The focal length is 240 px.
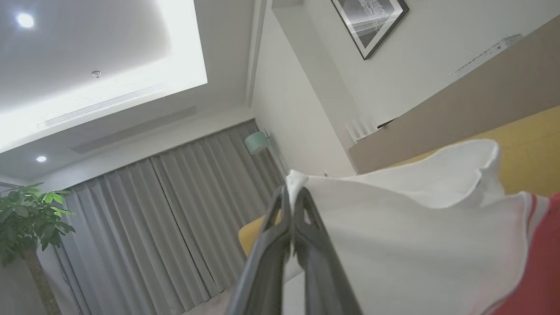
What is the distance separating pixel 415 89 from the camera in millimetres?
1351

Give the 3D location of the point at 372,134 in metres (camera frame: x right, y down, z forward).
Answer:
(0.561, -0.139, 1.435)

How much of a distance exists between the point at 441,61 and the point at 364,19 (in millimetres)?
544

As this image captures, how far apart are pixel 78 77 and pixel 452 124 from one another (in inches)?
114.68

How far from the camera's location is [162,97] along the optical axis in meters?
2.753

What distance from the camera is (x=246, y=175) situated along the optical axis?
11.426 feet

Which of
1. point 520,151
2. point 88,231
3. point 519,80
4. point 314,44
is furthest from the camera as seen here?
point 88,231

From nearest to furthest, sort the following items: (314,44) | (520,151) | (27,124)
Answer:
(520,151), (314,44), (27,124)

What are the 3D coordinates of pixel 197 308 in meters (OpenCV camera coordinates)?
(-0.983, 1.800, 2.737)

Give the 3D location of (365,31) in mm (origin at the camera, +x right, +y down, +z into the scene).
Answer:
(524, -777, 1495)

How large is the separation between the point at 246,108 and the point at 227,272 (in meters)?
2.350

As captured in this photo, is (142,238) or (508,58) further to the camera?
(142,238)

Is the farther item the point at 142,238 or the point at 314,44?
the point at 142,238

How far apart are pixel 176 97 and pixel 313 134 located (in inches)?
70.45

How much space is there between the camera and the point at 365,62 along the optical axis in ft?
5.350

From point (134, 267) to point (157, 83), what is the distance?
7.299 feet

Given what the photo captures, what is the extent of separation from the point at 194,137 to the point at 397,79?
2.782 m

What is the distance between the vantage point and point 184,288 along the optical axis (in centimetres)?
293.1

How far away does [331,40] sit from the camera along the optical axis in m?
1.861

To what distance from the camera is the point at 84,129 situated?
274.4cm

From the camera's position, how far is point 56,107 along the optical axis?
2.448 m

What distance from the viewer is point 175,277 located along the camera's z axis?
295.0 centimetres
